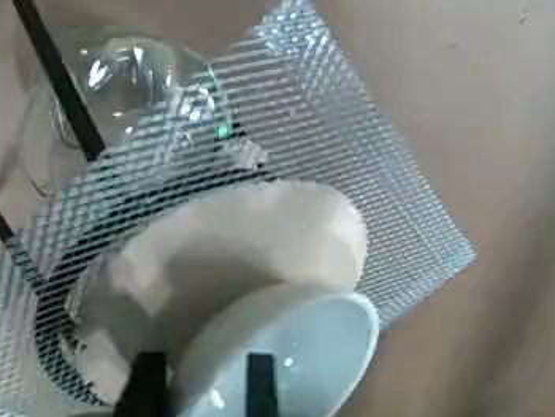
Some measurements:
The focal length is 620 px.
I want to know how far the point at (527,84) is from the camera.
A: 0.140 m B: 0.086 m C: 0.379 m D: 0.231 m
C
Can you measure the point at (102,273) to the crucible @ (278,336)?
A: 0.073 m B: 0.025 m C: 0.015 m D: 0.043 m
D
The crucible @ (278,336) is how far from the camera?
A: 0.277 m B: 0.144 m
B
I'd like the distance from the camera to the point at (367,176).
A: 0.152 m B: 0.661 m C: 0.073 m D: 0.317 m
A
